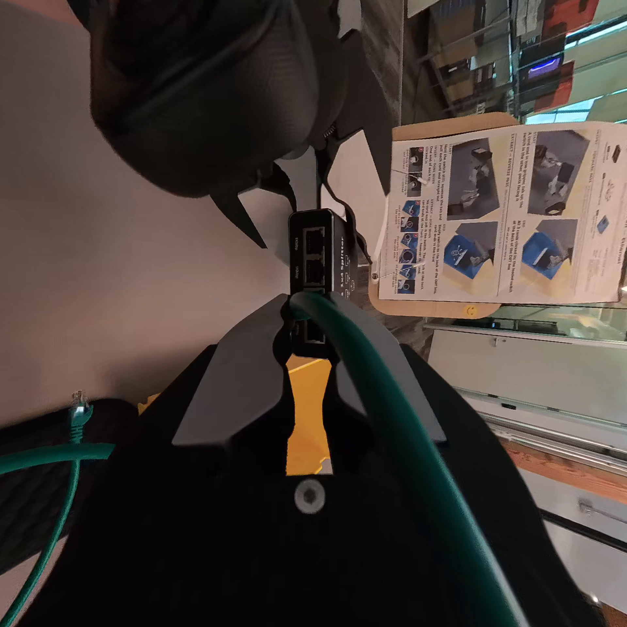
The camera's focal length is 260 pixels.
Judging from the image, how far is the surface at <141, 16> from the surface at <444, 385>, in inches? about 4.1 in
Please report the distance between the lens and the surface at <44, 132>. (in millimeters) about 242 mm
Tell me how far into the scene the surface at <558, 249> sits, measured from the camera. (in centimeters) about 43.4 cm
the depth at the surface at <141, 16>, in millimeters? about 43 mm
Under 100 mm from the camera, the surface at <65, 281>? no
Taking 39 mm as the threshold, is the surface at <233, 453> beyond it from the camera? yes
